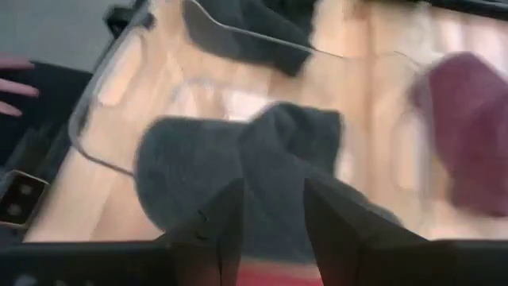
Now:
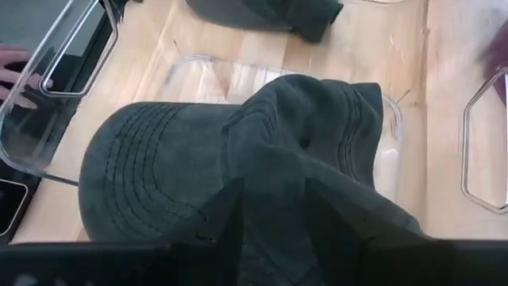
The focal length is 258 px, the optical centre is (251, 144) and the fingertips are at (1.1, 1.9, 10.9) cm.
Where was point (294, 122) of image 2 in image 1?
[283, 136]
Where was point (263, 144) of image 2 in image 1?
[272, 151]
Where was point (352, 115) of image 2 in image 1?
[322, 133]
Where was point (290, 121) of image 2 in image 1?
[281, 135]
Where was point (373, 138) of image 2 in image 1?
[335, 148]
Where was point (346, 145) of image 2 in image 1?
[318, 152]
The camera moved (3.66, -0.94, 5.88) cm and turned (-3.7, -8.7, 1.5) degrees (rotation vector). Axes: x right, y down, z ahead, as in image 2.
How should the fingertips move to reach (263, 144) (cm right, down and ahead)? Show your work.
Same point in image 1: (272, 151)
Lens distortion: small
Corrected for the turn = (272, 151) rotated by (3.7, 8.7, -1.5) degrees = (312, 133)
Shift in x = 312 - 263 = 49 px
Pixels from centre = 312 - 251 = 61 px
Depth = (focal length × move right - pixels from centre × move ahead) / shift = (258 × 3.66 - 61 × 5.88) / 49 = (944.28 - 358.68) / 49 = 585.6 / 49 = 12.0 cm
Right of the camera = (x - centre x) × depth / focal length = (263 - 251) × 12.0 / 258 = 0.6 cm
Down from the camera = (y - centre y) × depth / focal length = (144 - 144) × 12.0 / 258 = 0.0 cm
Offset = (right, down, depth) - fingertips = (0.6, 0.0, 12.0) - (1.1, 1.9, 10.9) = (-0.5, -1.9, 1.1) cm
If I closed now, would that point be between the fingertips? no
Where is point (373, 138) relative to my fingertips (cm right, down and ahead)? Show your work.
Same point in image 1: (335, 148)
Lens distortion: small
Corrected for the turn = (335, 148) rotated by (3.7, 8.7, -1.5) degrees = (381, 128)
Shift in y = 128 - 138 = -10 px
Pixels from centre = 128 - 144 = -16 px
Depth = (focal length × move down - pixels from centre × move ahead) / shift = (258 × (-0.94) - (-16) × 5.88) / (-10) = (-242.52 - (-94.08)) / (-10) = -148.44 / (-10) = 14.8 cm
Right of the camera = (x - centre x) × depth / focal length = (373 - 251) × 14.8 / 258 = 7.0 cm
Down from the camera = (y - centre y) × depth / focal length = (138 - 144) × 14.8 / 258 = -0.3 cm
Offset = (right, down, depth) - fingertips = (7.0, -0.3, 14.8) - (1.1, 1.9, 10.9) = (5.9, -2.2, 3.9) cm
If I closed now, would that point be between the fingertips? no
